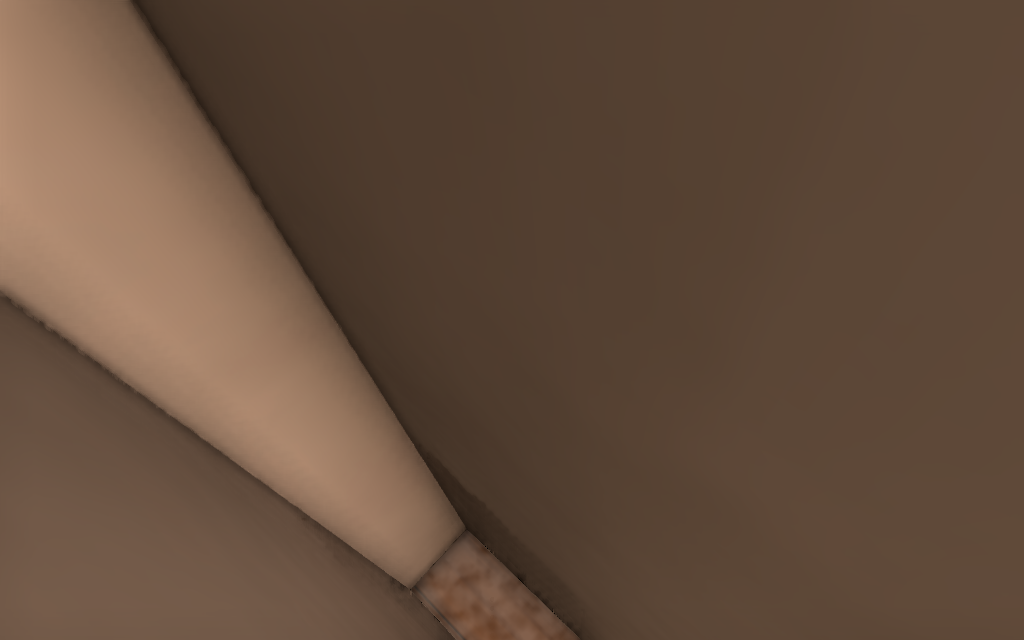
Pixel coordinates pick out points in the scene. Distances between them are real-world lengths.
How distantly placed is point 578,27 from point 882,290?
73 millimetres

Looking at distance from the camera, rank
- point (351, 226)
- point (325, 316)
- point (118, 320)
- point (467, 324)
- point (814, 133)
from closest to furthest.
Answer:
point (814, 133), point (467, 324), point (351, 226), point (118, 320), point (325, 316)

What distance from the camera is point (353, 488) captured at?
82.5 cm

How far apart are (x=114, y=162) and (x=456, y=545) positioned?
1.027 metres

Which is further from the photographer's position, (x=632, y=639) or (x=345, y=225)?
(x=632, y=639)

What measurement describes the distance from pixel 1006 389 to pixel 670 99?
0.249 feet

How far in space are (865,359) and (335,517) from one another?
2.616ft

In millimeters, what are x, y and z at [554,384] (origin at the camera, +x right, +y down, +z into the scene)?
(18, 28, 282)

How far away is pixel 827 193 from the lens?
0.110 metres

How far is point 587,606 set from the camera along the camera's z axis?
0.752 meters

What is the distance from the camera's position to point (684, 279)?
0.157m

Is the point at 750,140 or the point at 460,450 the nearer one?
the point at 750,140

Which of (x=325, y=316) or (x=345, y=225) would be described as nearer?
(x=345, y=225)

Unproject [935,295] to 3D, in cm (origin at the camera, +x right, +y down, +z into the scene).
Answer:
(7.0, -0.4, 10.9)

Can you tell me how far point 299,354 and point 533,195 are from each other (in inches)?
18.34

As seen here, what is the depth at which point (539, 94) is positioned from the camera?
5.81 inches

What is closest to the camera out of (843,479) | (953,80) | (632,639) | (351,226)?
(953,80)

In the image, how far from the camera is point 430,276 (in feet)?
0.991

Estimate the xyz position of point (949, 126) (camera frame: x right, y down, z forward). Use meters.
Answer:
(0.058, -0.026, 0.088)

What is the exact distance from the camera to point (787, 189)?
11.5cm

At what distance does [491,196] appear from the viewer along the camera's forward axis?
0.200m

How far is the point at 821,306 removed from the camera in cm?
13.0

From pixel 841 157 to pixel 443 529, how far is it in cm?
115.3
